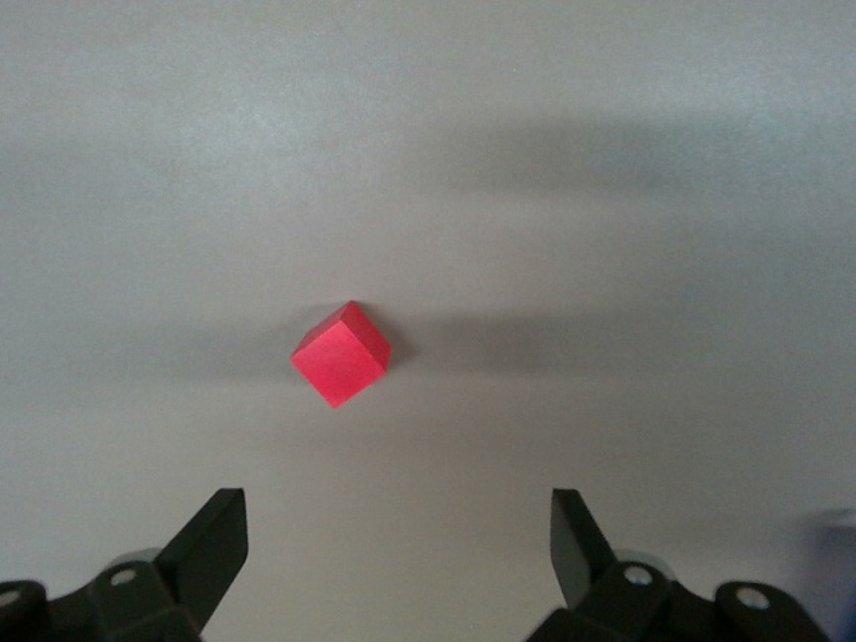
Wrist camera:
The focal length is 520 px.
[request] whats the distance gripper tips -> the red cube
A: 4.4 centimetres
B: 9.3 centimetres
C: 2.1 centimetres
D: 1.0 centimetres
[reply] B
